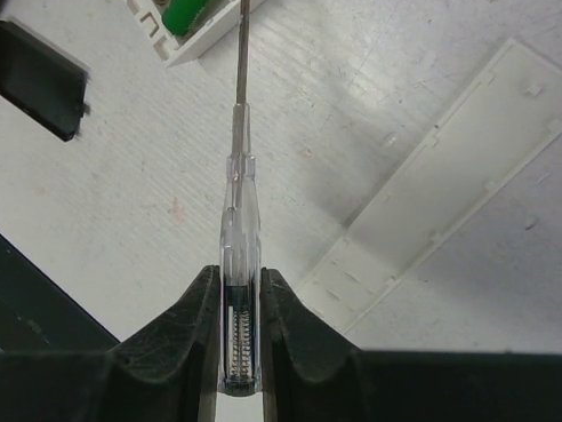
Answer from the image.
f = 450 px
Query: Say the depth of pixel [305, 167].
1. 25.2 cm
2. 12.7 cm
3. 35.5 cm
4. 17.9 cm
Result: 4
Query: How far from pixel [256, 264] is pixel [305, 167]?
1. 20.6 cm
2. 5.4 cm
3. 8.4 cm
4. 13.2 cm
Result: 2
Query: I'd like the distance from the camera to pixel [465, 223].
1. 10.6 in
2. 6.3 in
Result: 2
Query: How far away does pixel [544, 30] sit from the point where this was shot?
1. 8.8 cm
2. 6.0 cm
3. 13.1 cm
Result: 3
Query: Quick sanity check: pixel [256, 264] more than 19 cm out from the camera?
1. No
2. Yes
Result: 1
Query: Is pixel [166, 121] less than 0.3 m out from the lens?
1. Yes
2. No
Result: 1
